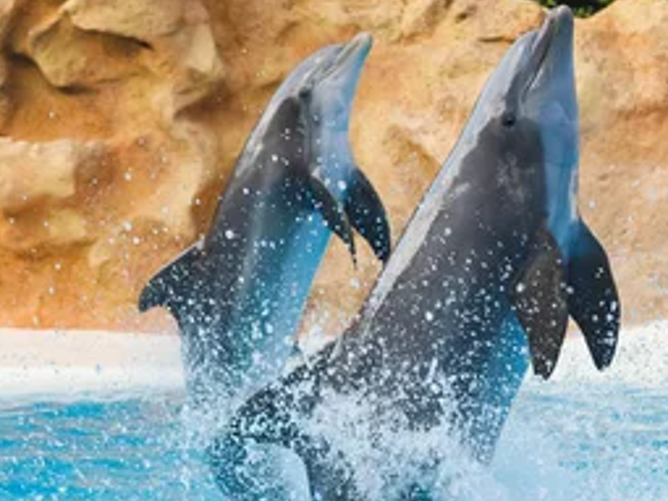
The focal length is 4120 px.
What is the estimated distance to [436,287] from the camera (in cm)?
1058

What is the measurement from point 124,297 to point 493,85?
15670mm

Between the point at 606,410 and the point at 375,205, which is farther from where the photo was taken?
the point at 606,410

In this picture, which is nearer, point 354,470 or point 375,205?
point 354,470

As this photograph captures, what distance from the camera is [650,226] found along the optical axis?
27744 mm

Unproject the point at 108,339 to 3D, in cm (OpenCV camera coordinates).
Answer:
(-135, 53, 2473)

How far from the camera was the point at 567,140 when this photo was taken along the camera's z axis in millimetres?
11093

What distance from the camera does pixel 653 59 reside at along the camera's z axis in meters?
28.0

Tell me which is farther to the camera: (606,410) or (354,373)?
(606,410)

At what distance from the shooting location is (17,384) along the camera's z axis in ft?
69.5

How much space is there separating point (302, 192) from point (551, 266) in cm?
426

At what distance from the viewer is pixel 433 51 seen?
28099 mm

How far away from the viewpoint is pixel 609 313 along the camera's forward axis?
34.7ft

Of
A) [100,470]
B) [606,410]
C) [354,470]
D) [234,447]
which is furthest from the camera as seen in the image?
[606,410]

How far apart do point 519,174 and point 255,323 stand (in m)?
3.86

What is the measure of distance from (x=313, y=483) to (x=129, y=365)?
1246cm

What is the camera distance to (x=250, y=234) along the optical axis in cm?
1452

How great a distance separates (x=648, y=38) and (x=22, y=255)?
458 cm

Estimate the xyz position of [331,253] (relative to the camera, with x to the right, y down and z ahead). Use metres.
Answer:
(-0.02, 0.02, 27.77)

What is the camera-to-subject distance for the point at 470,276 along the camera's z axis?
10596 mm

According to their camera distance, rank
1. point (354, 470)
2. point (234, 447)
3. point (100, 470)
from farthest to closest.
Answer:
point (100, 470)
point (234, 447)
point (354, 470)

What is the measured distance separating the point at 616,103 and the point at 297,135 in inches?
525

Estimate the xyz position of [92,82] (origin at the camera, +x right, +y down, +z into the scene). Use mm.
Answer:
(-1589, -1106, 27302)
